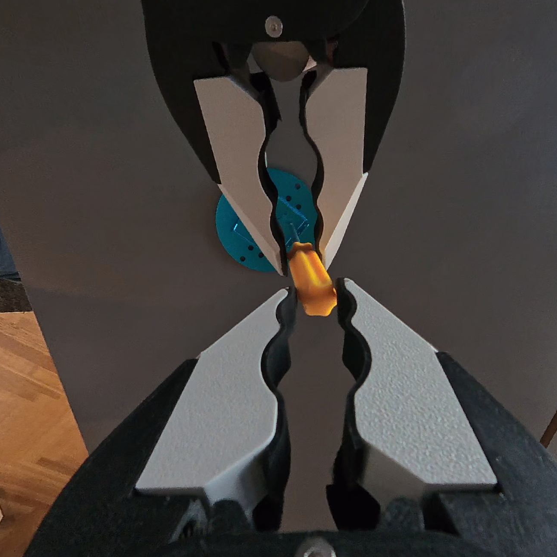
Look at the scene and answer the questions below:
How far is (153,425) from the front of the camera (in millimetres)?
76

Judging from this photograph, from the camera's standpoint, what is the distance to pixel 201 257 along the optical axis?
289 millimetres

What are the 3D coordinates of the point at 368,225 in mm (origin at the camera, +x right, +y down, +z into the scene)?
(78, -42, 293)

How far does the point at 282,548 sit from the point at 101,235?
0.27 m

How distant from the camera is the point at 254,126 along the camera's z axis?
0.503 feet

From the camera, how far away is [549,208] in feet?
0.99

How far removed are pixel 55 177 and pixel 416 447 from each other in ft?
0.91

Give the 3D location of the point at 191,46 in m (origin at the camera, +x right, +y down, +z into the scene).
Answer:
(-0.029, -0.081, 0.140)

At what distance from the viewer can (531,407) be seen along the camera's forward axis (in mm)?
410

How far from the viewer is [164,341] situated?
31.5cm

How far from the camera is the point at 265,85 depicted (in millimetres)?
173

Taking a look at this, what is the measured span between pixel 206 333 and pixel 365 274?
153 mm

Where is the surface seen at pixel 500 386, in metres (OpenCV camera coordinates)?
(0.279, 0.137, 0.388)

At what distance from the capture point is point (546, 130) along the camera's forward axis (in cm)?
27.4

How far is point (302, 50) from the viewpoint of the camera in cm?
15.7
